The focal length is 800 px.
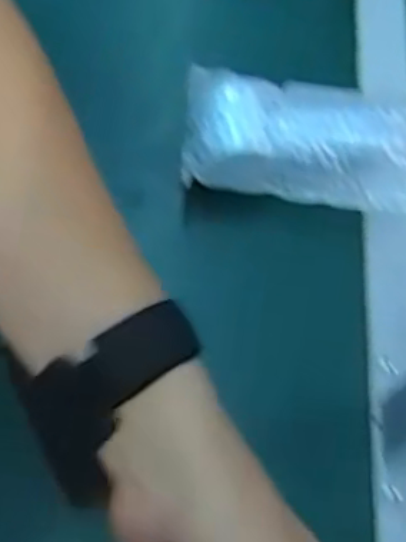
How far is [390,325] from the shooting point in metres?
0.580

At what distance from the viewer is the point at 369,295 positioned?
0.585m

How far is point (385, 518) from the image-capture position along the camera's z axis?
0.545 metres

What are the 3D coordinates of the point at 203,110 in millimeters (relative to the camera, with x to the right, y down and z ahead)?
(0, -115, 569)

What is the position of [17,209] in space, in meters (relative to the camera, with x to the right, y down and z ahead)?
(-0.075, -0.025, 0.322)

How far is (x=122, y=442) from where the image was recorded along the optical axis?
0.299 metres

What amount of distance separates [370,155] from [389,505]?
0.797ft

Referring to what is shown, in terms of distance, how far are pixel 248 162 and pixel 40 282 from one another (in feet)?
0.922

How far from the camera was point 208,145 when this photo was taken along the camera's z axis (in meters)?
0.568

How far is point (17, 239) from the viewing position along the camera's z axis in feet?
1.053

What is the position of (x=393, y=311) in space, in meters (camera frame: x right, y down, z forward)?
(0.136, 0.028, 0.582)

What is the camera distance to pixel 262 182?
0.579 m

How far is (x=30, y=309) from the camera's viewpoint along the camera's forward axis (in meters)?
0.315

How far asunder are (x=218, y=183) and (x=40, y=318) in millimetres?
288

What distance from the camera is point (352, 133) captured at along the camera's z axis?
57.6 centimetres
